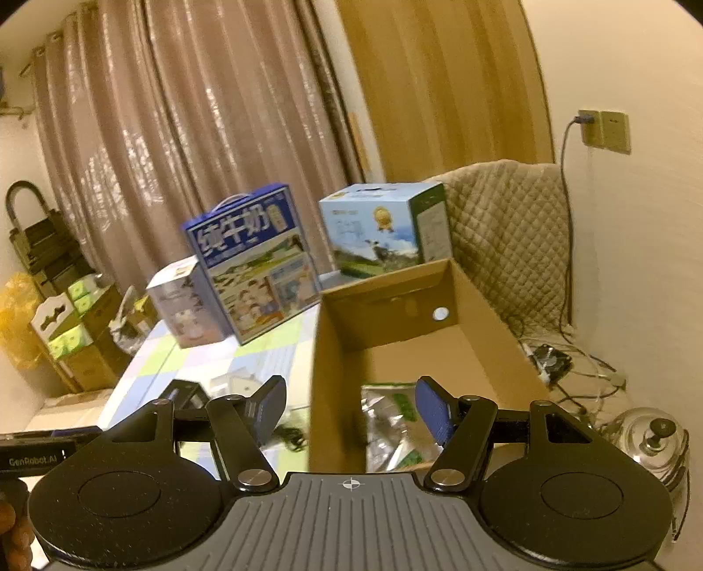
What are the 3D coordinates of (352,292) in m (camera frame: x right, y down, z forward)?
(0.002, -0.018, 0.503)

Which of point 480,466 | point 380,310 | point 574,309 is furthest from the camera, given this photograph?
point 574,309

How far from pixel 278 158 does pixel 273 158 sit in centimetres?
3.0

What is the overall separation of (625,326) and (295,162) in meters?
1.461

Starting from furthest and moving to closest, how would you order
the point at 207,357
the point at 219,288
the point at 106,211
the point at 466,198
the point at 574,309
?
the point at 106,211 → the point at 574,309 → the point at 466,198 → the point at 207,357 → the point at 219,288

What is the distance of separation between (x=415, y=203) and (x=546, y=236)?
45.5 cm

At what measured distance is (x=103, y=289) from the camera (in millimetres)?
1287

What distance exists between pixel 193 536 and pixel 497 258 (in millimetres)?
867

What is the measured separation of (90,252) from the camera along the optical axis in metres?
1.610

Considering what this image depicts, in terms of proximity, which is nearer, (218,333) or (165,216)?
(218,333)

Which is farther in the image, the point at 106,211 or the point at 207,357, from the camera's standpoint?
the point at 106,211

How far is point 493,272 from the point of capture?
2.627 ft

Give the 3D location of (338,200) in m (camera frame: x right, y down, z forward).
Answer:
(-0.027, -0.228, 0.699)

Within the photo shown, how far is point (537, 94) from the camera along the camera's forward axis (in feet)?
2.084

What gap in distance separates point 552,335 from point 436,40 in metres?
0.862

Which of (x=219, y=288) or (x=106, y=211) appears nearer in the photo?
(x=219, y=288)

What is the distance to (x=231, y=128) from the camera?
1.362 meters

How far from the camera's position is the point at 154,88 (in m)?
1.159

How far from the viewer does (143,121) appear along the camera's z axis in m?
1.263

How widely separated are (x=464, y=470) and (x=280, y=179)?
162.7 centimetres

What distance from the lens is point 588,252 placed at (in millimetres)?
711

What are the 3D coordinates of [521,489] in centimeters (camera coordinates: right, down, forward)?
(3.3, 3.5, 5.0)

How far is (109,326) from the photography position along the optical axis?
113.1 cm
